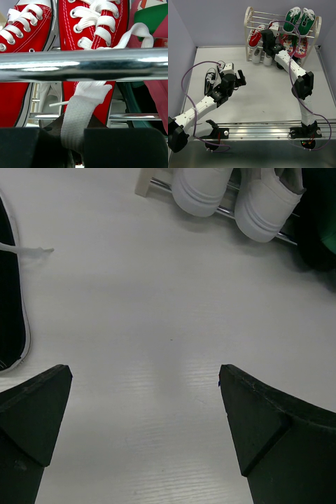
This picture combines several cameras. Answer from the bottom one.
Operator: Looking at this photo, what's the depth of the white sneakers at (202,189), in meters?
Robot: 0.348
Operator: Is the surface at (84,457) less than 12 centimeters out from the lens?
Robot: no
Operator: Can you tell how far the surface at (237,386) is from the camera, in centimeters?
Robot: 12.2
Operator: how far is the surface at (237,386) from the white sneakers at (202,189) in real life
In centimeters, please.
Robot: 30.6
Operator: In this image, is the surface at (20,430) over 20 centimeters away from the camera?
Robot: no
